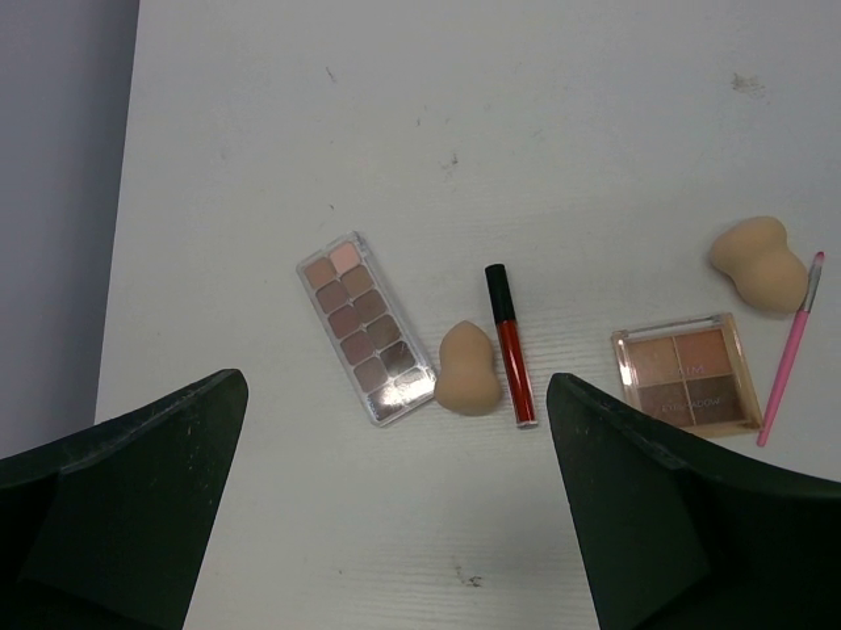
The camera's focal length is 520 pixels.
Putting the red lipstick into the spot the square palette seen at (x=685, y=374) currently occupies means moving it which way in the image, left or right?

right

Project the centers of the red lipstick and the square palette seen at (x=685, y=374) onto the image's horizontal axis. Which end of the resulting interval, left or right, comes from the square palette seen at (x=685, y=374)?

right

